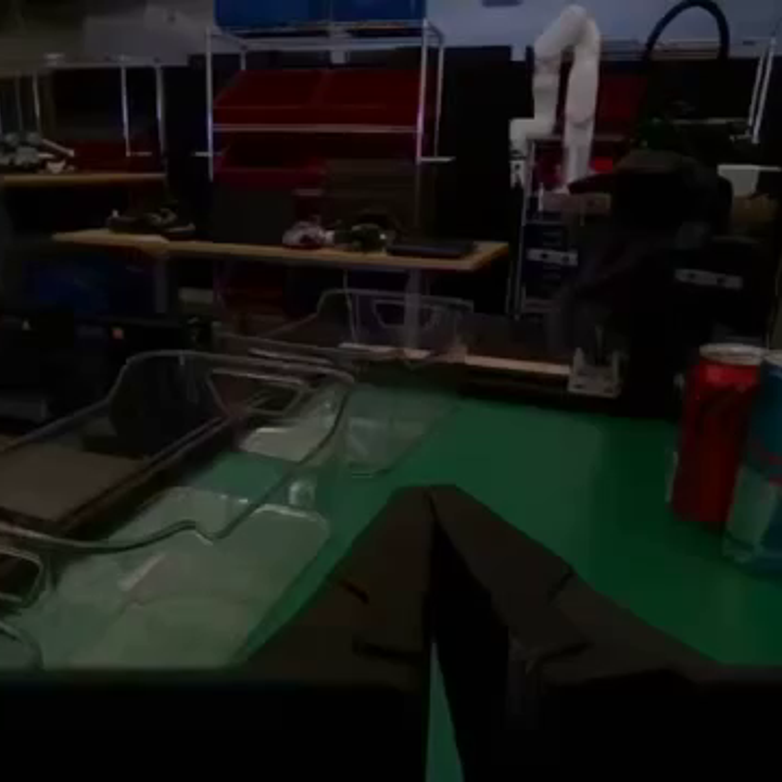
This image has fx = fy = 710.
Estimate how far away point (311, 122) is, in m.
3.537
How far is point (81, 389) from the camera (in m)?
2.644
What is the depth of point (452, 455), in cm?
61.1
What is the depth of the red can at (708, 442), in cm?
49.7
